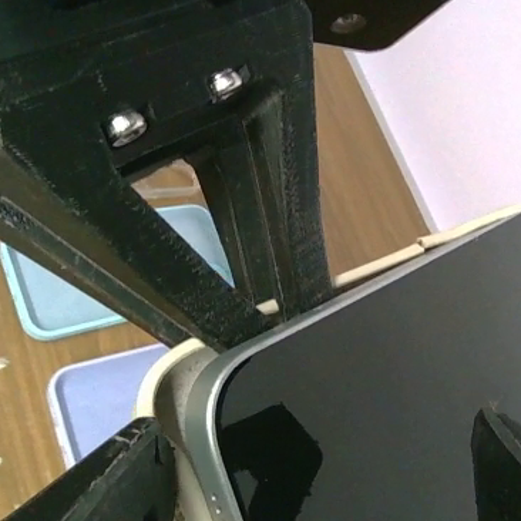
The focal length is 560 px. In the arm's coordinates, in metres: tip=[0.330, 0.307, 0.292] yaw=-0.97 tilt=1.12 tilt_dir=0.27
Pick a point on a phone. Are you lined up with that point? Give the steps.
Phone: pixel (320, 434)
Going straight down, the gripper lands at: (319, 448)
Gap right in the image ≈ 0.000 m
Gap up in the image ≈ 0.002 m
Image right, in the arm's axes = (cos(yaw), sin(yaw)) = (cos(-0.97), sin(-0.97)) = (0.565, -0.825)
Image up, in the arm's axes = (-sin(yaw), cos(yaw)) = (0.825, 0.565)
Move = gap right × image right + gap up × image up = 0.000 × (0.565, -0.825) + 0.002 × (0.825, 0.565) = (0.002, 0.001) m
New position = tip + move = (0.330, 0.307) + (0.002, 0.001) = (0.332, 0.308) m
Length of the move = √(0.002² + 0.001²) = 0.002 m
Lined up (within 0.02 m)? 0.002 < 0.02, so yes
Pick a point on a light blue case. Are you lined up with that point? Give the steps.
Light blue case: pixel (54, 311)
Going straight down, the gripper lands at: (319, 448)
Gap right in the image ≈ -0.023 m
Gap up in the image ≈ 0.133 m
Image right, in the arm's axes = (cos(yaw), sin(yaw)) = (cos(-0.97), sin(-0.97)) = (0.565, -0.825)
Image up, in the arm's axes = (-sin(yaw), cos(yaw)) = (0.825, 0.565)
Move = gap right × image right + gap up × image up = -0.023 × (0.565, -0.825) + 0.133 × (0.825, 0.565) = (0.097, 0.094) m
New position = tip + move = (0.330, 0.307) + (0.097, 0.094) = (0.427, 0.401) m
Length of the move = √(0.097² + 0.094²) = 0.135 m
Lined up (within 0.02 m)? 0.135 ≥ 0.02, so no
